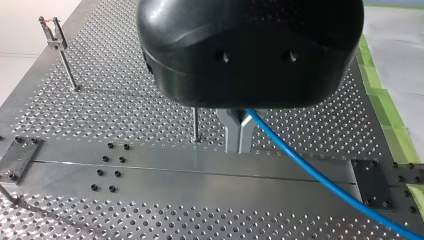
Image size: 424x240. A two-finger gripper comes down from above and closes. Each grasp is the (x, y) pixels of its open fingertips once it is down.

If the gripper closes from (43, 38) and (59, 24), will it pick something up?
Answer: Yes

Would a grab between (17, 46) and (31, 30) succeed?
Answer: No

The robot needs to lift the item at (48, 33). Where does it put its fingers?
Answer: [[37, 30], [68, 31]]

